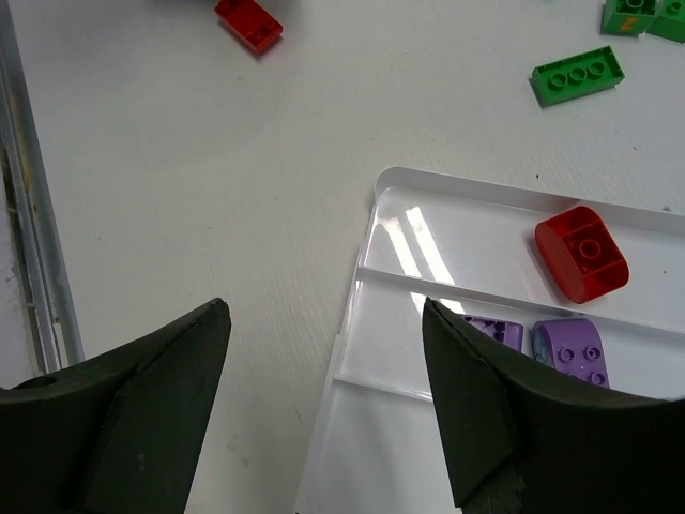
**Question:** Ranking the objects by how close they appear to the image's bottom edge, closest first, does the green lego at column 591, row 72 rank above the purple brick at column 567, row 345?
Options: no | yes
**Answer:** no

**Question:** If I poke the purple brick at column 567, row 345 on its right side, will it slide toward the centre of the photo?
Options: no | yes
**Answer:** yes

